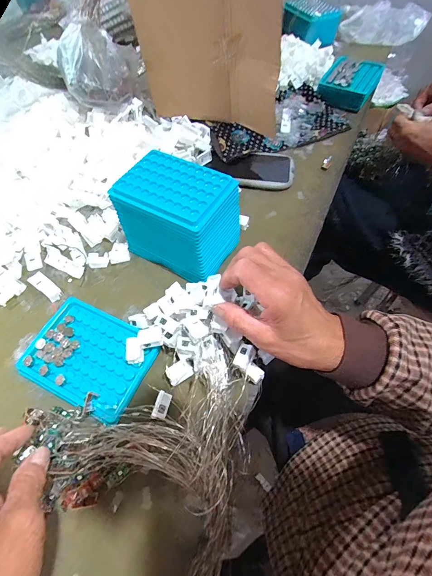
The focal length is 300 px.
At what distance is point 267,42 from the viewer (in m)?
0.379

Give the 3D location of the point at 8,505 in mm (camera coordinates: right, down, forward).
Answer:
(-141, 147, 202)

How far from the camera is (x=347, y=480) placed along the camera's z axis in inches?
15.18

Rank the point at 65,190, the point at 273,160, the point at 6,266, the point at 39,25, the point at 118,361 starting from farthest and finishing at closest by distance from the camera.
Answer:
the point at 39,25 > the point at 273,160 > the point at 65,190 > the point at 6,266 > the point at 118,361

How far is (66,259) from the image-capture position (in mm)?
411

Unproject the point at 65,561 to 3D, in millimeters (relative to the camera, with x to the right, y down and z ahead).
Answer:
(-128, 232, 255)

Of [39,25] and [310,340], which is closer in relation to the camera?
[310,340]

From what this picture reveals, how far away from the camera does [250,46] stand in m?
0.406

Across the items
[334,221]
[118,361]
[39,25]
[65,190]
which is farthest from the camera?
[39,25]

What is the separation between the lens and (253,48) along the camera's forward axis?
15.92 inches

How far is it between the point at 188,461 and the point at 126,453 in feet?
0.186

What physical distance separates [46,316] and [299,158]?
1.547ft

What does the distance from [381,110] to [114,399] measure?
154.4cm

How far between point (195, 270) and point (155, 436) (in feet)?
0.620

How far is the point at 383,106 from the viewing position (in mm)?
1290

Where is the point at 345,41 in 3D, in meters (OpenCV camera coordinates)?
(0.351, -0.670, 0.818)

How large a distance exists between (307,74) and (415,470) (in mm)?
719

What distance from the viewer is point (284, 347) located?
276mm

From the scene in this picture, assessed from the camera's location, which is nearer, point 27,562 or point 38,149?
point 27,562

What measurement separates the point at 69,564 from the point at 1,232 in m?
0.415

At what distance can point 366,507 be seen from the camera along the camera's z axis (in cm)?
33.6

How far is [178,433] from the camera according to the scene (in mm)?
293

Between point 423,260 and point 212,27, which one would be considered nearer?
point 212,27
